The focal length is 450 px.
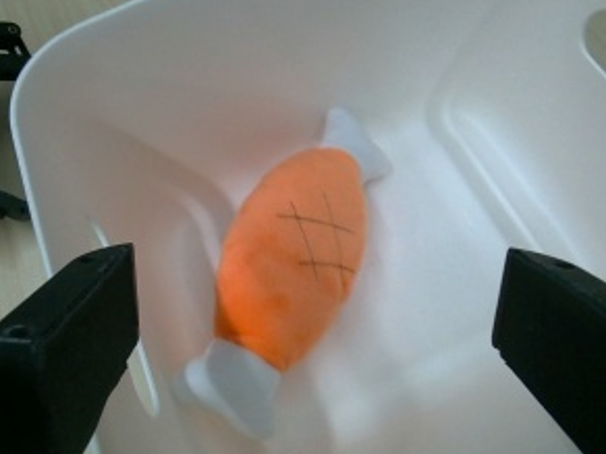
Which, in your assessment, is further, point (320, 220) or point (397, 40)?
point (397, 40)

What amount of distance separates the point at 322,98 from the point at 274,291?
0.124m

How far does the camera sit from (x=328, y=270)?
223 millimetres

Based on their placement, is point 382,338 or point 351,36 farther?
point 382,338

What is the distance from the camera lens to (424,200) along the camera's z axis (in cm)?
29.8

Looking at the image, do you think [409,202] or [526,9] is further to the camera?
[409,202]

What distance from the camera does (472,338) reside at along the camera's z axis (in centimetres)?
26.6

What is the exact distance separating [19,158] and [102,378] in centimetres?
9.3

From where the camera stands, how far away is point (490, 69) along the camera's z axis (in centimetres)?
28.3

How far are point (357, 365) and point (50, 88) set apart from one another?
0.674ft

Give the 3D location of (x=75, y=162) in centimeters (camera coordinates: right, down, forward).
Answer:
(-9.3, -2.6, 17.9)

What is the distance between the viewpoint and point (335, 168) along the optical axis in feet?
0.816

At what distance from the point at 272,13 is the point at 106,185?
109 mm

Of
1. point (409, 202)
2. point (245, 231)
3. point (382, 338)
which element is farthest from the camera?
point (409, 202)

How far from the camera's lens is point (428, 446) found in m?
0.245

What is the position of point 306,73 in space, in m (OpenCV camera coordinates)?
(0.001, -0.083, 0.247)

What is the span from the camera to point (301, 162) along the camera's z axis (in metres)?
0.245

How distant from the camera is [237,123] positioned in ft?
0.825

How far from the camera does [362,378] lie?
10.10 inches

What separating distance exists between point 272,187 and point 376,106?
10.6 cm

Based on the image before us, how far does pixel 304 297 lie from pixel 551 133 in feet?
0.603

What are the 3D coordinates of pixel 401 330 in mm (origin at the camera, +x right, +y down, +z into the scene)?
(57, 61, 267)

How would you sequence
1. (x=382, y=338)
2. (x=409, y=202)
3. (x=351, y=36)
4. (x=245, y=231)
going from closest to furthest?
(x=245, y=231) < (x=351, y=36) < (x=382, y=338) < (x=409, y=202)
